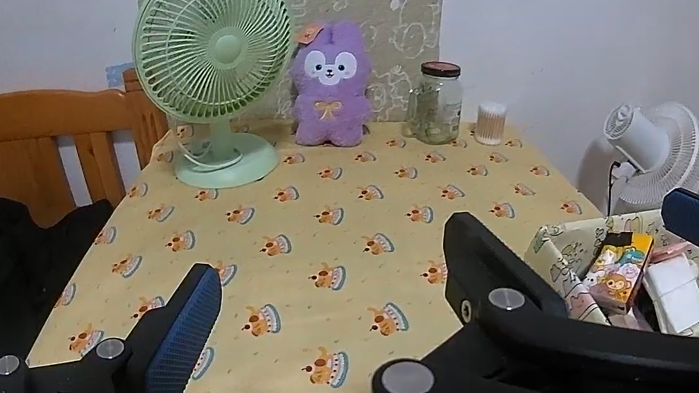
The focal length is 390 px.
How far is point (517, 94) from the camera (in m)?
0.805
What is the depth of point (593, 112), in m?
0.839
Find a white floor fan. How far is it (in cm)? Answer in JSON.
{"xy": [664, 149], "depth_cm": 66.7}
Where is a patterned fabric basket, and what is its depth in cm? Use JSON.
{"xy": [551, 250], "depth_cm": 28.1}
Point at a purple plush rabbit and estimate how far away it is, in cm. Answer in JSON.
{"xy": [331, 69], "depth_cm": 66.7}
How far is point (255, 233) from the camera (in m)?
0.468
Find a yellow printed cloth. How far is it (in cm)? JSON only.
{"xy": [327, 254], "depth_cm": 43.7}
